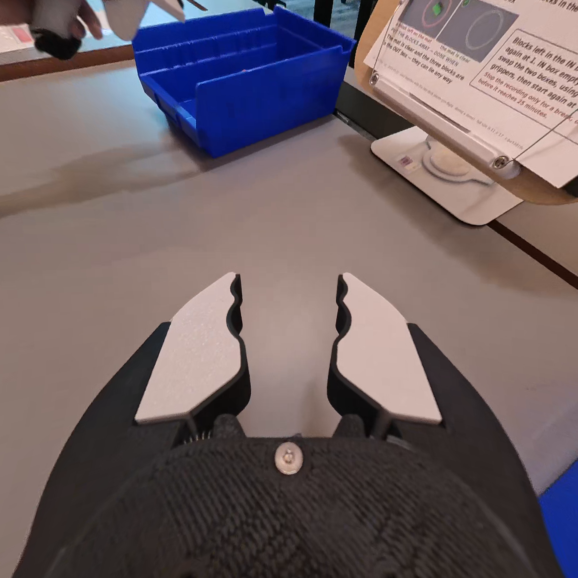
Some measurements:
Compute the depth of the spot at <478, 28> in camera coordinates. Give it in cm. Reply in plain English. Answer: From where the picture was taken, the spot at <478, 28> is about 24.5 cm away.
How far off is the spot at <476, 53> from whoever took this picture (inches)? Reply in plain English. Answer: The spot at <476, 53> lies at roughly 9.8 in from the camera.
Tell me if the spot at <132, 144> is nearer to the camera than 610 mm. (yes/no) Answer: Yes.
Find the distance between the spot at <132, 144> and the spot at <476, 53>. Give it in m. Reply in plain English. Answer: A string stretched from the spot at <132, 144> to the spot at <476, 53> would measure 0.469 m.
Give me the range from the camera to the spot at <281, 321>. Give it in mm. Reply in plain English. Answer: The range from the camera to the spot at <281, 321> is 256 mm.
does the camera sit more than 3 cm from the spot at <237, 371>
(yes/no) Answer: Yes.
